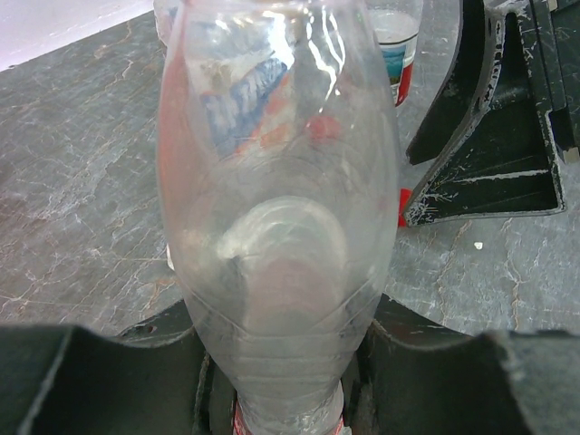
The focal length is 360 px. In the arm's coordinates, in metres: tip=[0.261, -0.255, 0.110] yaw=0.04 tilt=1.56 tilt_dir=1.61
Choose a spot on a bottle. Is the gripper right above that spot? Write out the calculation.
Bottle: at (395, 18)
Spot straight below the gripper: (299, 347)
Gap right in the picture ≈ 0.084 m
Gap up in the picture ≈ 0.217 m
Picture right, in the arm's axes = (cos(yaw), sin(yaw)) = (cos(0.04), sin(0.04)) = (0.999, 0.040)
Picture up, in the arm's axes = (-sin(yaw), cos(yaw)) = (-0.040, 0.999)
Move = gap right × picture right + gap up × picture up = 0.084 × (0.999, 0.040) + 0.217 × (-0.040, 0.999) = (0.075, 0.220) m
Target = tip + move = (0.261, -0.255) + (0.075, 0.220) = (0.336, -0.035) m
Distance to move = √(0.075² + 0.220²) = 0.232 m
Lined up (within 0.02 m)? 0.232 ≥ 0.02, so no
